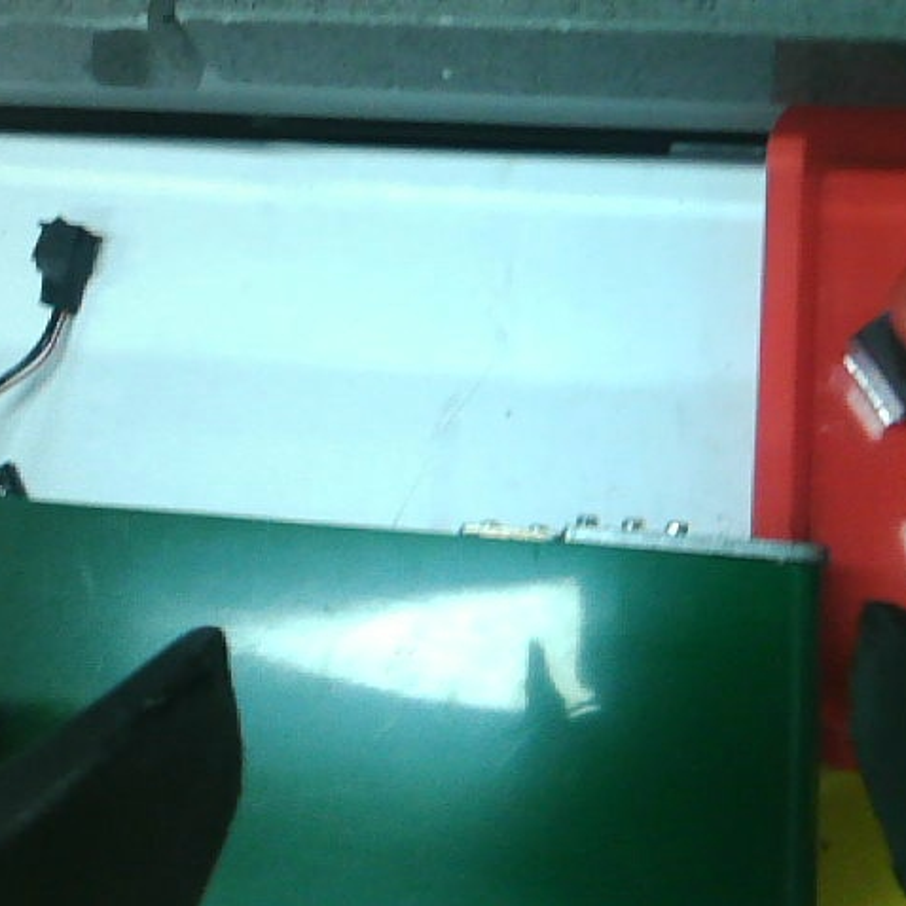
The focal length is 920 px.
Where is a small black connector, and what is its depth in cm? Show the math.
Pixel: (67, 251)
Endpoints: (48, 304), (75, 225)
Apparent size = sqrt((75 - 48)^2 + (304 - 225)^2) = 83 px
Actual size ≈ 3.6 cm
Distance from the camera = focal length * actual size / apparent size = 920 * 3.6 / 83 = 39.9 cm
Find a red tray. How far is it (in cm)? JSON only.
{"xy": [874, 190], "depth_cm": 37.7}
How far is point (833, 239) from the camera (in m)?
0.38
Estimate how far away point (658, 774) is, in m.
0.27
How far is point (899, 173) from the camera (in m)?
0.38
